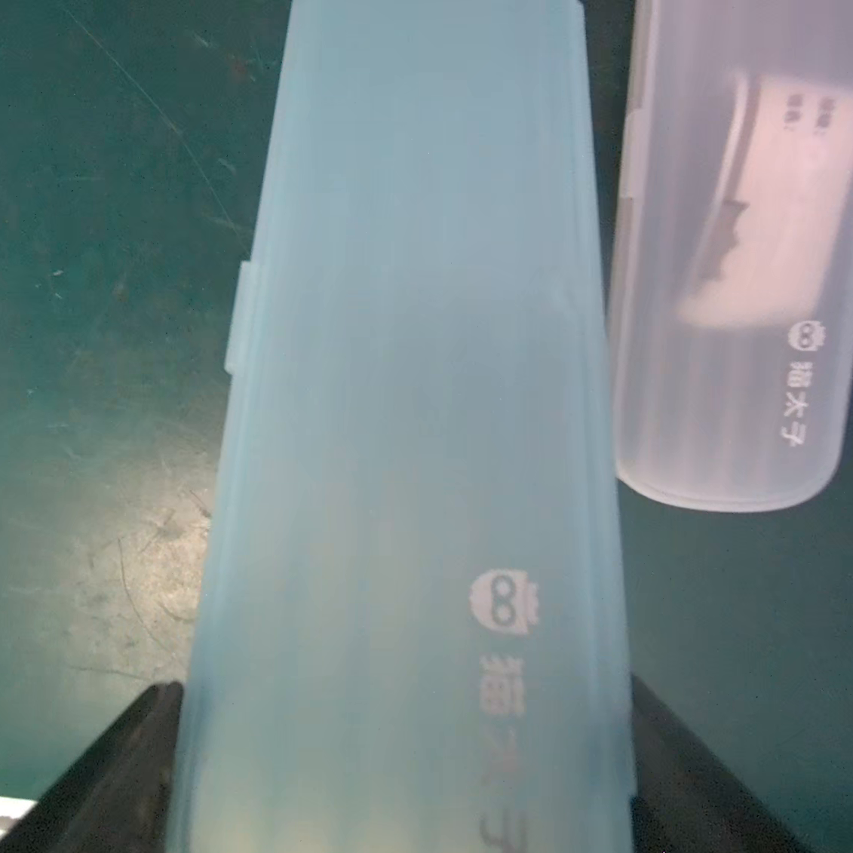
**Question:** Is the separation between the outer frosted case at 759,99 and the tool tip below 30cm?
1: Yes
2: No
**Answer:** 1: Yes

